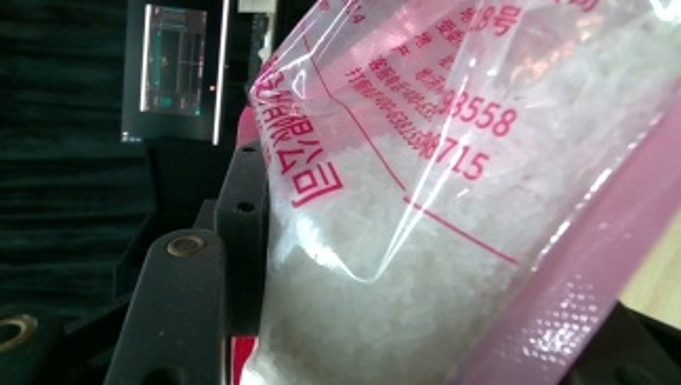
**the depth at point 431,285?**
7.0 centimetres

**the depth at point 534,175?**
6.6 centimetres

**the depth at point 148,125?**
157.2 centimetres

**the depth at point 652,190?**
6.0 centimetres

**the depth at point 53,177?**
187.3 centimetres

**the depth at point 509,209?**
6.7 centimetres

